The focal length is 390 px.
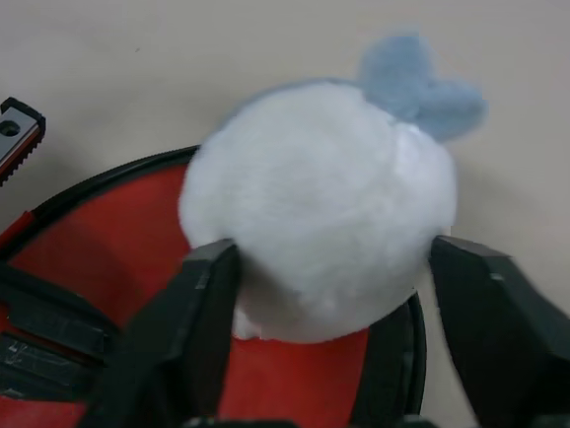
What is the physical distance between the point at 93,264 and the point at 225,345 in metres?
0.10

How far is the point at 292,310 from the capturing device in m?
0.10

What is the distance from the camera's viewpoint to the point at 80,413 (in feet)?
0.40

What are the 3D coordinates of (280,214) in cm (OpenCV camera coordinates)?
(-0.1, 0.0, 9.4)

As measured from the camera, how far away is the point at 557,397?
6.4 centimetres

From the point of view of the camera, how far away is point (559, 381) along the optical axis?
0.06m

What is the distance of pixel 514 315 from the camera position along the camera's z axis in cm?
6.8

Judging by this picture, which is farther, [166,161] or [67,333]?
[166,161]

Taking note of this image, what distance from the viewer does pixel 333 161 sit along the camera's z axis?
3.63 inches

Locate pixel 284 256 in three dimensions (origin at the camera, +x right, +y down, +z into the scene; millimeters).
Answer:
(0, 10, 95)

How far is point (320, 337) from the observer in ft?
0.34

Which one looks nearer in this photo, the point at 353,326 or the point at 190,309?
the point at 190,309

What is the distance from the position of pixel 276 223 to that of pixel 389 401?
8.3 centimetres

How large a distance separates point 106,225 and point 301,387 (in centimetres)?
10.0

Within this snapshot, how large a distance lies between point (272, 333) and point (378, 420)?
0.06 metres

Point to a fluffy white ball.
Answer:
[318, 211]

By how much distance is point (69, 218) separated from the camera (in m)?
0.16

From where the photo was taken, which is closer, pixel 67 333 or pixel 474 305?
pixel 474 305
